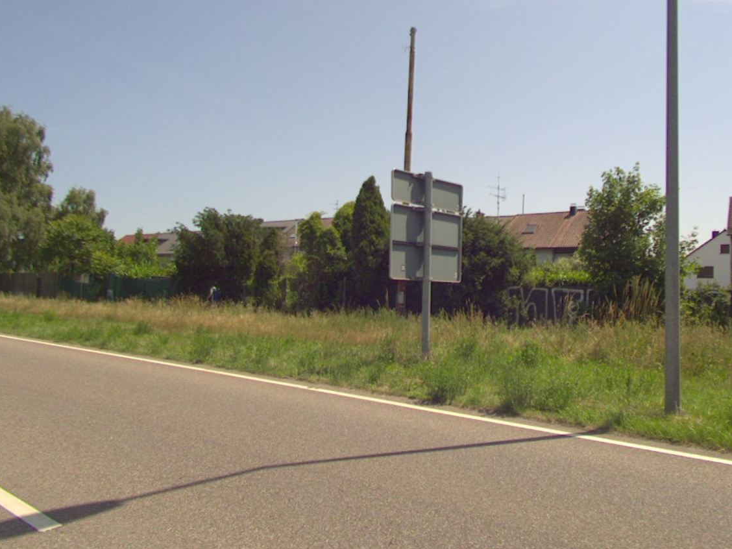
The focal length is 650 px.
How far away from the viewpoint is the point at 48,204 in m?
54.2

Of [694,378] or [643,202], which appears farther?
[643,202]

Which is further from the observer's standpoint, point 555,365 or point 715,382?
point 555,365

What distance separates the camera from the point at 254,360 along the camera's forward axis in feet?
37.8

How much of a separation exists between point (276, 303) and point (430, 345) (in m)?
15.2

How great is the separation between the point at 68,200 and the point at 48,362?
46.1 metres

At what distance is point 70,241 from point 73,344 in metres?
30.5

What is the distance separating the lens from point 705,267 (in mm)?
18562

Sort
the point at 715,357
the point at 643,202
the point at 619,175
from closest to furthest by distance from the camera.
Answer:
the point at 715,357, the point at 643,202, the point at 619,175

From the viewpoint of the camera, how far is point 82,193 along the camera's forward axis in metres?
54.4

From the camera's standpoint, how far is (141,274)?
3737 cm

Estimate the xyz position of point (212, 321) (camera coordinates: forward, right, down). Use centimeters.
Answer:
(1906, -440, 132)

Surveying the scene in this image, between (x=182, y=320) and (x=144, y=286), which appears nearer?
(x=182, y=320)

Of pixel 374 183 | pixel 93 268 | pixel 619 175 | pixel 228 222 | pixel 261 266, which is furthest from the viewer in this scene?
pixel 93 268

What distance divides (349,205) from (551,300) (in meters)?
10.9

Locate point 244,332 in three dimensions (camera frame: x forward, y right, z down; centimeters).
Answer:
(1689, -309, 144)

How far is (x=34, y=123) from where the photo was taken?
5252cm

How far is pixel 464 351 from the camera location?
11307 millimetres

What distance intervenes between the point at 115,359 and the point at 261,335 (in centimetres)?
436

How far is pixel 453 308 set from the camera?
852 inches

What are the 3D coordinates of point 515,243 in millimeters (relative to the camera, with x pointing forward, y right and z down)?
(20934, 4910, -971)

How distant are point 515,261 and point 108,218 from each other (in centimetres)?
4381

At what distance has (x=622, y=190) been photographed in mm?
19639
